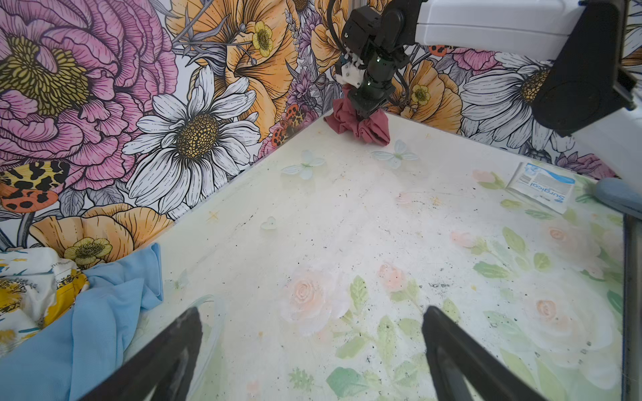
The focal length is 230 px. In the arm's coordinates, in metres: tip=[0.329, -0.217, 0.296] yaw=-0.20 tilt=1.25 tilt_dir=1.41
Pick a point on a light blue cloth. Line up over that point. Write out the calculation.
Light blue cloth: at (72, 355)
Where the gripper would land: (334, 398)
Error right in the picture ≈ -0.341 m
Error up in the picture ≈ 0.040 m
Picture right, in the arm's axes = (cos(yaw), sin(yaw)) = (cos(-0.20), sin(-0.20)) = (0.980, -0.199)
Picture up, in the arm's axes = (-sin(yaw), cos(yaw)) = (0.199, 0.980)
Move = error right · picture right + error up · picture up = -0.341 · (0.980, -0.199) + 0.040 · (0.199, 0.980) = (-0.326, 0.107) m
Target = tip + move = (0.329, -0.217) + (-0.326, 0.107) = (0.003, -0.110) m
Length of the move = √((-0.326)² + 0.107²) = 0.343 m
Already lined up (within 0.02 m)? 0.343 ≥ 0.02, so no
